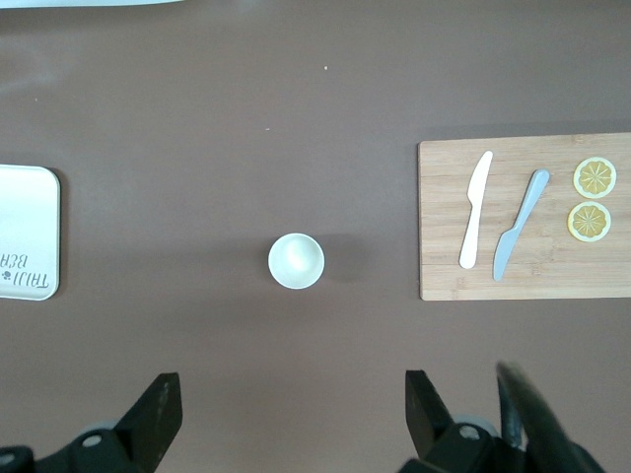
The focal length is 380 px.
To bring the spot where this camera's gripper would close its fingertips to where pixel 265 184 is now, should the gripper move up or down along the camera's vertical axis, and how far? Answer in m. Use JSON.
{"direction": "up", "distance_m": 0.143}

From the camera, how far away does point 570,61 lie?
1.791 feet

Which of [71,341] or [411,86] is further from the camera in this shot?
[71,341]

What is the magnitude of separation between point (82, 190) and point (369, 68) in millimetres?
496

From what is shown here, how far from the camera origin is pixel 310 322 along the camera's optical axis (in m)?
0.603

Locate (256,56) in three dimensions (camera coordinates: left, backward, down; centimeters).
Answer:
(9.3, -58.0, -27.7)

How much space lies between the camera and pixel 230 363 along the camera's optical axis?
2.024ft

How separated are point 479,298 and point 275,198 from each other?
34.3 centimetres

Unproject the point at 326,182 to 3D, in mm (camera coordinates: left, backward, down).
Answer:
(-14, -586, -85)

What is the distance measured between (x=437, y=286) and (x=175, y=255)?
41.3 centimetres

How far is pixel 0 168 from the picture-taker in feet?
2.038

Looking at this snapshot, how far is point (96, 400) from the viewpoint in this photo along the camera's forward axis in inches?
25.16

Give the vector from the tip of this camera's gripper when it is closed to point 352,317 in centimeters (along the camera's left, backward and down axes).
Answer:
(-6.5, -43.3, 6.5)

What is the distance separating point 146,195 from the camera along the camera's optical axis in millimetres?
609

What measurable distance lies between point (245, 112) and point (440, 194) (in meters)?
0.319

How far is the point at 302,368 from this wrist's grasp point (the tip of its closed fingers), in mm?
469

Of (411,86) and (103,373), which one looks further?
(103,373)

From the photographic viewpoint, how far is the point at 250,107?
58.7 cm

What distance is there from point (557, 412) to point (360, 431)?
305mm

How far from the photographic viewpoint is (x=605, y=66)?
0.543m

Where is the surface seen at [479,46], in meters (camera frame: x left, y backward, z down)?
(-0.237, -0.554, -0.281)

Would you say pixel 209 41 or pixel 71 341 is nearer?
pixel 209 41

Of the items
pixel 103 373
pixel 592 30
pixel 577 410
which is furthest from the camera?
pixel 103 373

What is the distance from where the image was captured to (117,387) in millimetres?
635

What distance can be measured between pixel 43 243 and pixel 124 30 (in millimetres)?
370

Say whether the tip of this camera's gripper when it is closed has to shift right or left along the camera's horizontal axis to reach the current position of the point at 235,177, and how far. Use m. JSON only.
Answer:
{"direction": "left", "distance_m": 0.118}

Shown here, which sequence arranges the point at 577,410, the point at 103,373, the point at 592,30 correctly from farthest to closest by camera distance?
the point at 103,373 → the point at 577,410 → the point at 592,30
